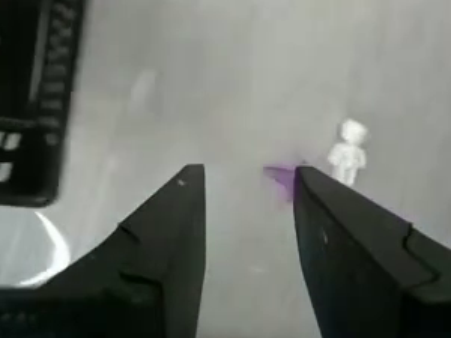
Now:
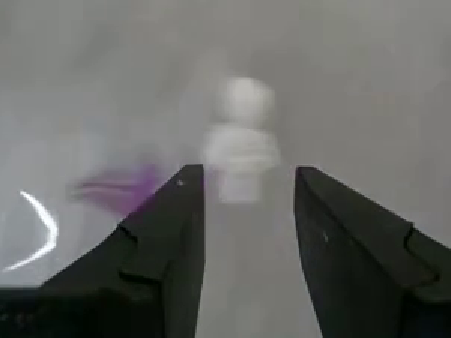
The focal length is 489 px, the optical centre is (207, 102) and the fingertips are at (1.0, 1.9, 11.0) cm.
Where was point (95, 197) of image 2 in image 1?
[276, 179]
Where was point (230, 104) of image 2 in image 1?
[346, 132]
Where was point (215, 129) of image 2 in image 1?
[336, 146]
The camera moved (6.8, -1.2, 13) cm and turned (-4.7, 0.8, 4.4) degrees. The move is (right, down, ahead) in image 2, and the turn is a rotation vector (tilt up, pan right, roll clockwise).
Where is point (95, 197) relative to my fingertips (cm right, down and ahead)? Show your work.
Same point in image 1: (276, 179)
Lens distortion: small
Corrected for the turn = (276, 179) rotated by (4.7, -0.8, -4.4) degrees = (273, 133)
Shift in x = 273 - 95 = 178 px
Pixels from centre = 273 - 207 = 66 px
Depth = (focal length × move right - pixels from centre × move ahead) / shift = (489 × 6.8 - 66 × 13) / 178 = (3325.2 - 858) / 178 = 2467.2 / 178 = 13.9 cm
Right of the camera = (x - centre x) × depth / focal length = (95 - 207) × 13.9 / 489 = -3.2 cm
Down from the camera = (y - centre y) × depth / focal length = (197 - 102) × 13.9 / 489 = 2.7 cm
From the fingertips = (right, down, depth) - fingertips = (-3.2, 2.7, 13.9) - (1.0, 1.9, 11.0) = (-4.2, 0.8, 2.9) cm
Between the fingers? no
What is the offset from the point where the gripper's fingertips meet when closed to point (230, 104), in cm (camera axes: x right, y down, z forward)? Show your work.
Same point in image 1: (346, 132)
Lens distortion: small
Corrected for the turn = (346, 132) rotated by (4.7, -0.8, -4.4) degrees = (339, 81)
Shift in x = 339 - 230 = 109 px
Pixels from centre = 339 - 207 = 132 px
Depth = (focal length × move right - pixels from centre × move ahead) / shift = (489 × 6.8 - 132 × 13) / 109 = (3325.2 - 1716) / 109 = 1609.2 / 109 = 14.8 cm
Right of the camera = (x - centre x) × depth / focal length = (230 - 207) × 14.8 / 489 = 0.7 cm
Down from the camera = (y - centre y) × depth / focal length = (104 - 102) × 14.8 / 489 = 0.1 cm
From the fingertips = (right, down, depth) - fingertips = (0.7, 0.1, 14.8) - (1.0, 1.9, 11.0) = (-0.3, -1.8, 3.8) cm
Between the fingers? no
